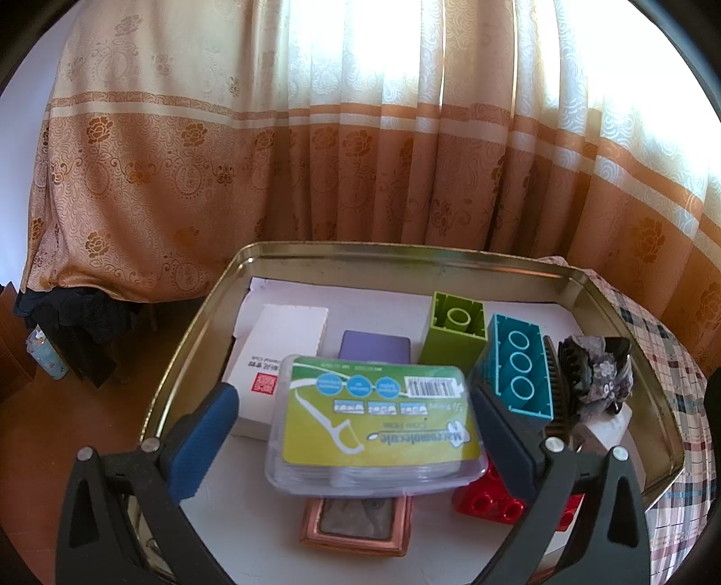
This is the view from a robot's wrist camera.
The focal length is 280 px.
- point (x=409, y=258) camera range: 18.9cm
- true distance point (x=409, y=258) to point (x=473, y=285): 5.9cm
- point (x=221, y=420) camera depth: 8.7cm
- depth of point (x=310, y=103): 69.9cm
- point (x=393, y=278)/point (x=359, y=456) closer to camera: point (x=359, y=456)
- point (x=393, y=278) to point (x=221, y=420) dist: 15.1cm
